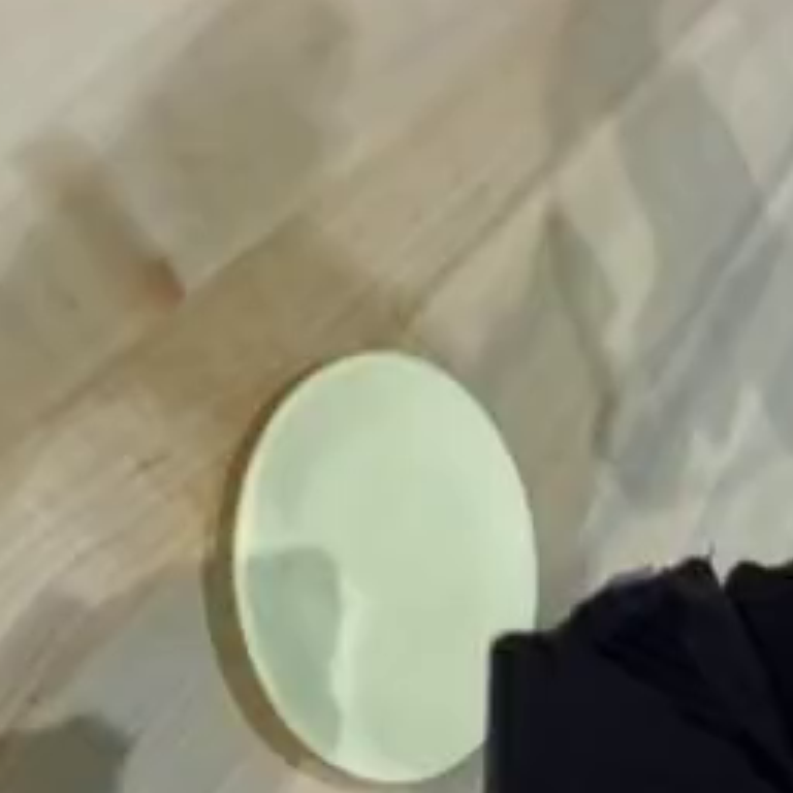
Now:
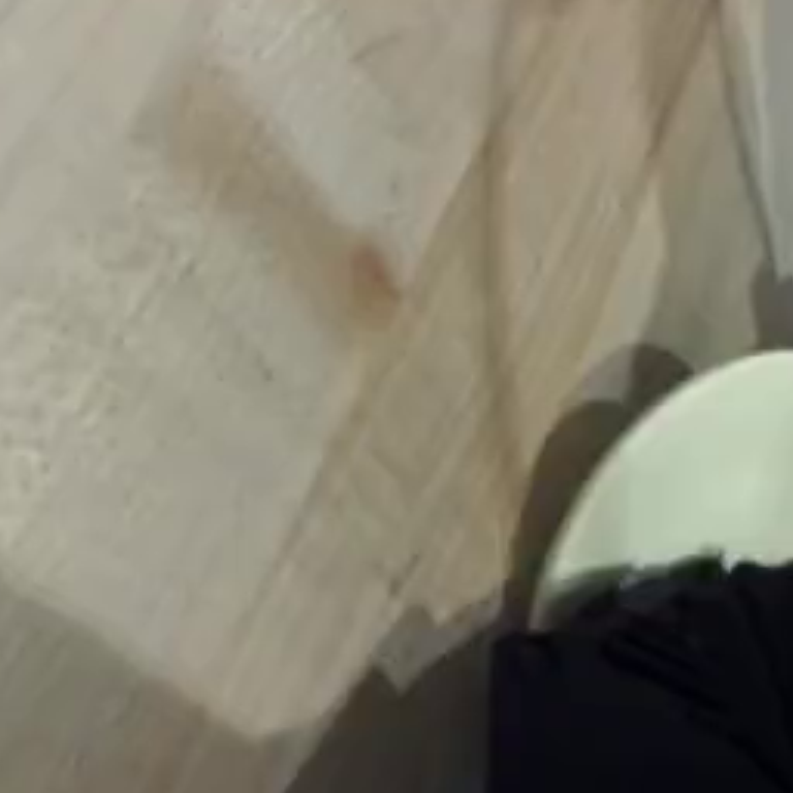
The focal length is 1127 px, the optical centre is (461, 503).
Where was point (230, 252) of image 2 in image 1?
[59, 232]
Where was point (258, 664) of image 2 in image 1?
[26, 460]
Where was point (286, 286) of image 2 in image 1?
[94, 262]
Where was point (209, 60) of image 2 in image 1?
[67, 135]
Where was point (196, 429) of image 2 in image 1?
[13, 312]
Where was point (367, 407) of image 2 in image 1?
[142, 350]
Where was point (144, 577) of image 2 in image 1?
out of view
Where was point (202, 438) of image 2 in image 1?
[16, 319]
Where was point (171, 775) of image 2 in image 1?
out of view
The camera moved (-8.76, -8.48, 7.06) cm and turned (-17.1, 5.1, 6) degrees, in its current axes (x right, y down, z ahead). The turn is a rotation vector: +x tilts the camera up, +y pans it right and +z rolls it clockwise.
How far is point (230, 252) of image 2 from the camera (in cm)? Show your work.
Same point in image 1: (59, 232)
Lens distortion: small
With the camera's turn undone = (59, 232) rotated by (17.1, -5.1, -6) degrees = (-169, -124)
Parallax in x = -169 - 230 = -399 px
Pixels from centre = -169 - 461 = -630 px
Depth = (focal length * move right - pixels from centre * move ahead) / parallax = (1127 * (-8.76) - (-630) * 7.06) / (-399) = (-9872.52 - (-4447.8)) / (-399) = -5424.72 / (-399) = 13.6 cm
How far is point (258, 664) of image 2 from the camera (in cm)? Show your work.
Same point in image 1: (26, 460)
Lens distortion: small
With the camera's turn undone = (26, 460) rotated by (17.1, -5.1, -6) degrees = (-142, 157)
Parallax in y = 157 - 664 = -507 px
Pixels from centre = 157 - 503 = -346 px
Depth = (focal length * move down - pixels from centre * move ahead) / parallax = (1127 * (-8.48) - (-346) * 7.06) / (-507) = (-9556.96 - (-2442.76)) / (-507) = -7114.2 / (-507) = 14.0 cm
